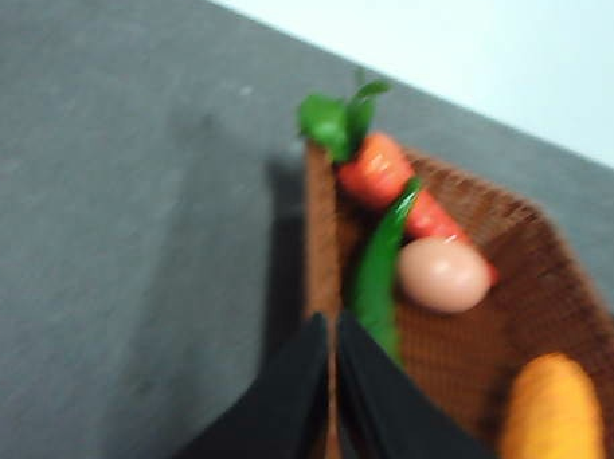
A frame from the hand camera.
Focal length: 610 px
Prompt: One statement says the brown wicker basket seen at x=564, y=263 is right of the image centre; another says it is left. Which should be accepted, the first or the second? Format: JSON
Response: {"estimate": "the first"}

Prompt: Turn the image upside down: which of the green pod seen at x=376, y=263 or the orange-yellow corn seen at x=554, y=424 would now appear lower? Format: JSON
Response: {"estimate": "the green pod"}

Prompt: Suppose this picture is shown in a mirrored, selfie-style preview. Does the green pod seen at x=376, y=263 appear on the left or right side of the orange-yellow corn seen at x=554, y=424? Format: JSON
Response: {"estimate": "right"}

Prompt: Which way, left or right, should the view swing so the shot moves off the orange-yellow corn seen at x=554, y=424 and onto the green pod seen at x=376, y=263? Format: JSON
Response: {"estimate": "left"}

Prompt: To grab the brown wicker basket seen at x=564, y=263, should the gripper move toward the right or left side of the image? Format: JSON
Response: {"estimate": "right"}

